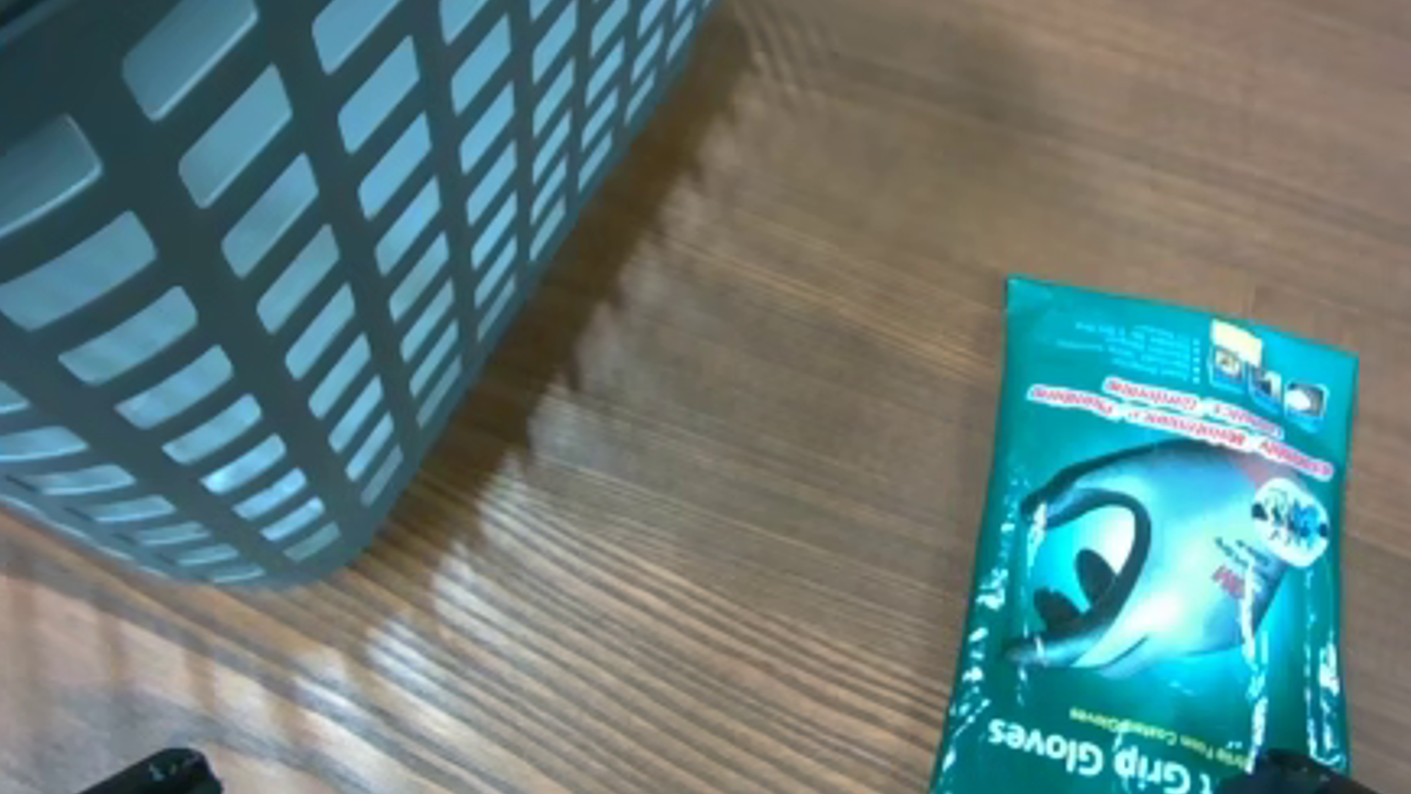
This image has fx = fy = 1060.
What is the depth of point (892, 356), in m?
0.422
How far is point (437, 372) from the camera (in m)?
0.330
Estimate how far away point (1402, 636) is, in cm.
38.1
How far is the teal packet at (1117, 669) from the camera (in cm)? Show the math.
Physical size ≈ 12.9 cm
Edge pixels: (965, 645), (1344, 706)
Apparent size = √((1344 - 965)² + (706 - 645)²) = 384 px
Depth = focal length × physical size / apparent size = 1060 × 12.9 / 384 = 35.6 cm
